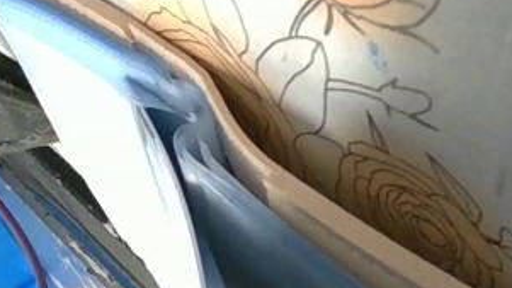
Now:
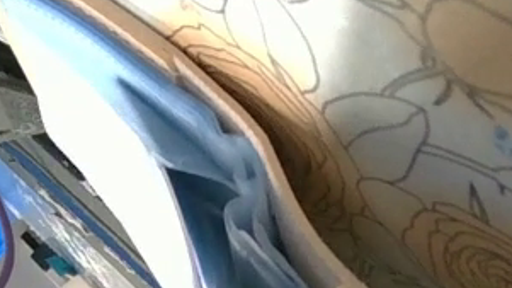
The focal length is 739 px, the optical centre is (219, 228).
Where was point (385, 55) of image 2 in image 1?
out of view
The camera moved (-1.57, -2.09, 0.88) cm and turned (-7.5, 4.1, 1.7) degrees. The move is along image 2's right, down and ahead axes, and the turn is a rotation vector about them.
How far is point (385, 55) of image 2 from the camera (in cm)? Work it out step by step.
Match in image 1: out of view, so can't triangulate
Depth ≈ 7.2 cm
